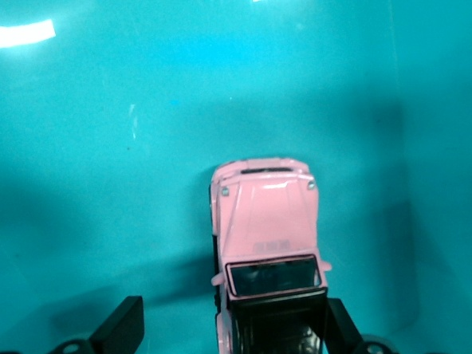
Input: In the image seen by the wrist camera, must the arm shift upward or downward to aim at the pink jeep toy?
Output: up
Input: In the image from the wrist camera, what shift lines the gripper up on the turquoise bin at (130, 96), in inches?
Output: 2.0 inches left / 4.3 inches up
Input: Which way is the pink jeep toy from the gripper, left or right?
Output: right
